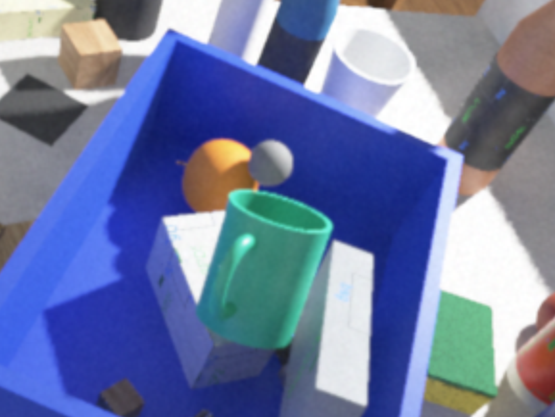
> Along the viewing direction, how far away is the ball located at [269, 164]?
About 686 millimeters.
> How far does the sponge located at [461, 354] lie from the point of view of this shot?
About 697 millimeters.
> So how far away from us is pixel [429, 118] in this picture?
About 986 millimeters.
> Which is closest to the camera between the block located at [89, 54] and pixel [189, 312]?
Pixel [189, 312].
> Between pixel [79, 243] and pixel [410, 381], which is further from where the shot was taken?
Pixel [79, 243].
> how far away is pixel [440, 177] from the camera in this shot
About 734 millimeters.
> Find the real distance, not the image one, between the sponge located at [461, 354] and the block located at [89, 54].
About 465 millimeters.
